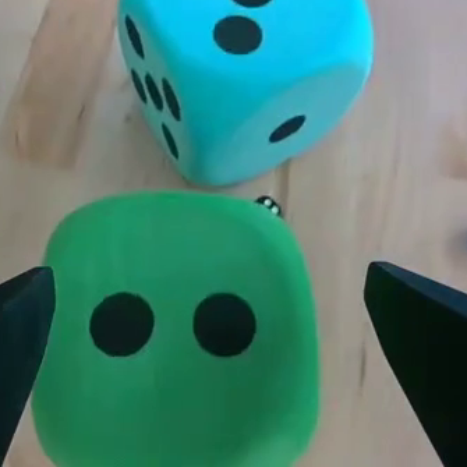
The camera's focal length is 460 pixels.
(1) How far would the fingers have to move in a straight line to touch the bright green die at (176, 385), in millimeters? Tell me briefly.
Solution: Measured at the fingertips, my distance to the bright green die at (176, 385) is 28 mm.
